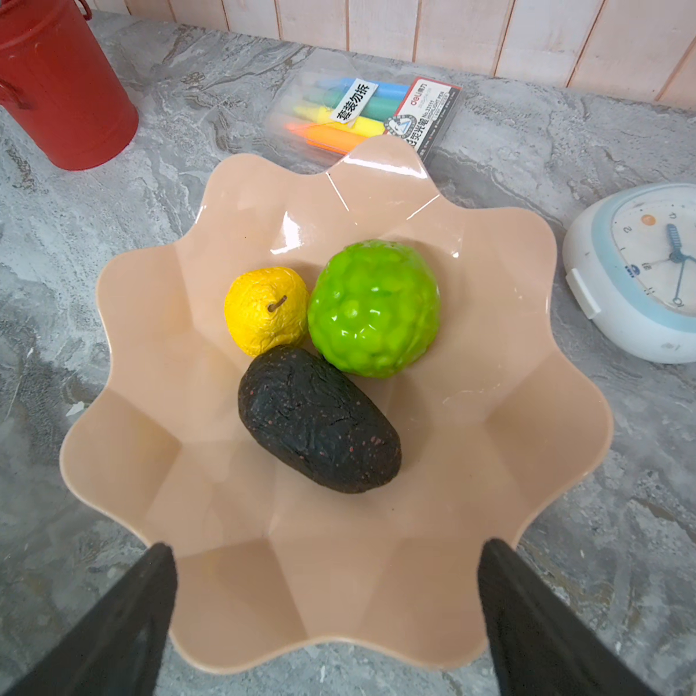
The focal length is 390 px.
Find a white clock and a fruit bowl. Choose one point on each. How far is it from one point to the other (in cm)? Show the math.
White clock: at (675, 271), depth ≈ 22.0 cm
Fruit bowl: at (304, 564), depth ≈ 18.2 cm
Offset across the image ≈ 24.8 cm
Depth offset = 22.0 − 18.2 = 3.8 cm
Distance = √(offset across the image² + depth offset²) = √(24.8² + 3.8²) = 25.1 cm
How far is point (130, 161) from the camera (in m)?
0.348
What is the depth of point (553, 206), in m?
0.280
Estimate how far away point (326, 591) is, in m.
0.169
